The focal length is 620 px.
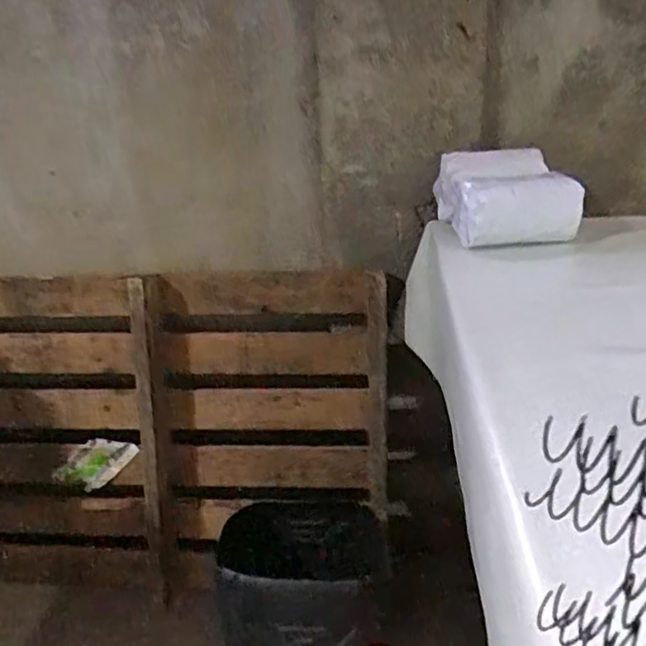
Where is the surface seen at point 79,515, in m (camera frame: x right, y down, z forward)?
(-0.520, 0.411, 1.325)

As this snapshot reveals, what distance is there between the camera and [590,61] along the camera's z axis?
1076 mm

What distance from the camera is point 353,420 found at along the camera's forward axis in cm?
122.4

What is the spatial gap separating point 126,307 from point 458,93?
734 millimetres

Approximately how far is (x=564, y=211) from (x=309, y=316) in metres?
0.494

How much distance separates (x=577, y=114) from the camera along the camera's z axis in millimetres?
1125

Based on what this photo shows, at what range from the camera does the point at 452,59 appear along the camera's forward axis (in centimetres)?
109.9

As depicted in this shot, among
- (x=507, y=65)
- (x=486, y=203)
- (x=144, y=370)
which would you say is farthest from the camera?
(x=144, y=370)

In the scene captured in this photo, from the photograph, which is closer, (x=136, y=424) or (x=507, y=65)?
(x=507, y=65)

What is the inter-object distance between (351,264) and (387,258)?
0.260 feet

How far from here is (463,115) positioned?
1.158 meters

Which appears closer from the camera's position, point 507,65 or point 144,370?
point 507,65

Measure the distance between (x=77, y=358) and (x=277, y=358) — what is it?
0.408m

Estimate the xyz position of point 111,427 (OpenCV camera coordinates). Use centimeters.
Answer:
(-43.7, 21.6, 128.3)

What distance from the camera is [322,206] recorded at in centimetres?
119.2

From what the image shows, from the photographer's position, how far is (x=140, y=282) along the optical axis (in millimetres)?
1153

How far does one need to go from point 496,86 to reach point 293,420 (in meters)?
0.752

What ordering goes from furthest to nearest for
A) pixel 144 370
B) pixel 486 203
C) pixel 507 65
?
pixel 144 370 → pixel 507 65 → pixel 486 203

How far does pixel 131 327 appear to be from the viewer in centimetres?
121.0

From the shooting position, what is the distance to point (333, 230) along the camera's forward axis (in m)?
1.222

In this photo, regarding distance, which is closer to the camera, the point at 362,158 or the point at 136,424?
the point at 362,158

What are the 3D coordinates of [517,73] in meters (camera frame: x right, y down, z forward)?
(0.356, -0.455, 1.133)

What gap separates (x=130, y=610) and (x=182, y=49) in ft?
3.629
